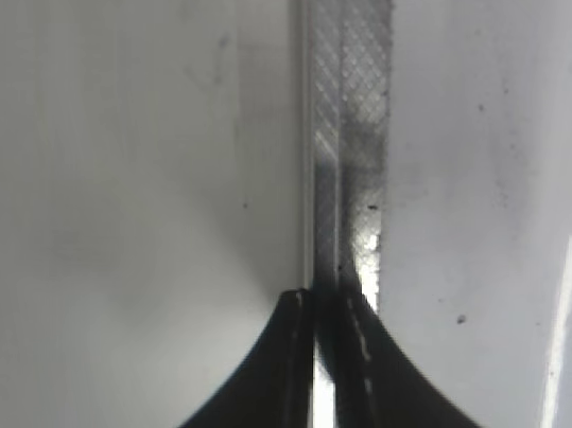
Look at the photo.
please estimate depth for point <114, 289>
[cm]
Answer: 11.9 cm
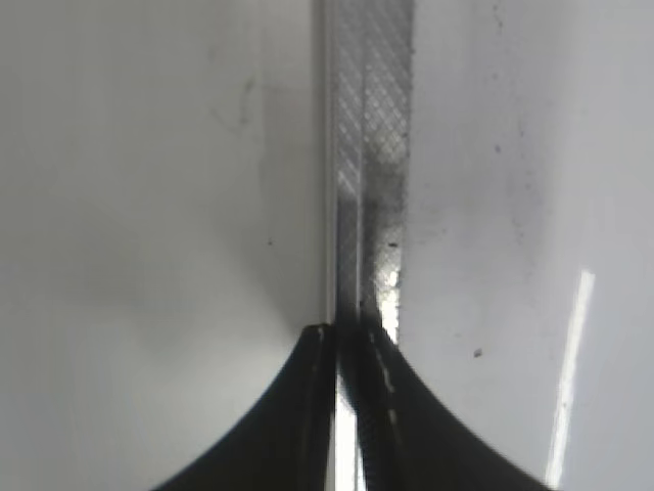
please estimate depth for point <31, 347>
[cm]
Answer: 11.4 cm
